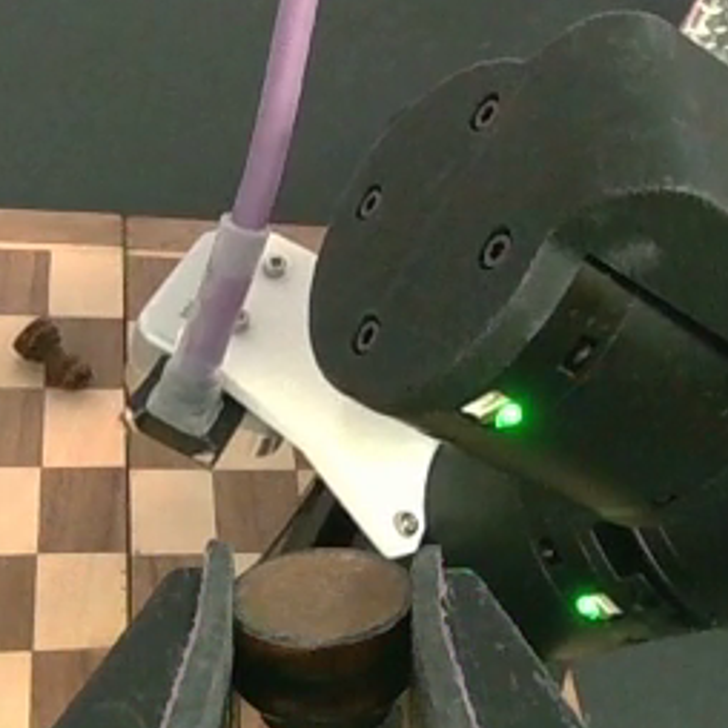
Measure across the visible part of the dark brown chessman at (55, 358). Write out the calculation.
True span ≈ 3.0 cm
Edge pixels: (25, 327), (85, 388)
Span in the image = √((85 - 25)² + (388 - 327)²) = 86 px
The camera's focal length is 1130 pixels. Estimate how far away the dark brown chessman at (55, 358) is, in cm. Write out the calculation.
Depth = focal length · true span / span in the image = 1130 · 3.0 / 86 = 39.4 cm
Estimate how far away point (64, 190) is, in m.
0.480
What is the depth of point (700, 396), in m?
0.160
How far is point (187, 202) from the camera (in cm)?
49.3
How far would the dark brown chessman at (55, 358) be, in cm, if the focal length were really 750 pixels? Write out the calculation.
Depth = focal length · true span / span in the image = 750 · 3.0 / 86 = 26.2 cm
